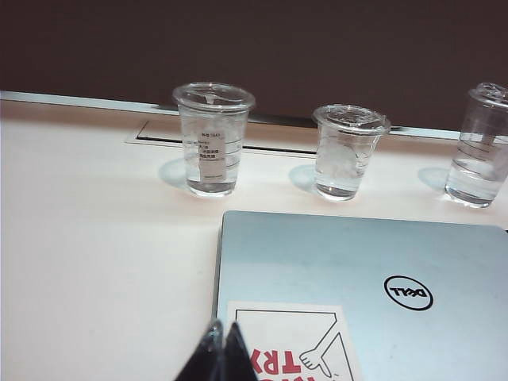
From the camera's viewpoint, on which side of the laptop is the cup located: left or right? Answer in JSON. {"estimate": "left"}
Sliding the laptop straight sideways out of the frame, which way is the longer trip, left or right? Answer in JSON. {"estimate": "left"}
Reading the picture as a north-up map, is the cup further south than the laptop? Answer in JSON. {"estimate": "no"}
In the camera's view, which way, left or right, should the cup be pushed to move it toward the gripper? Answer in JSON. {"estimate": "right"}
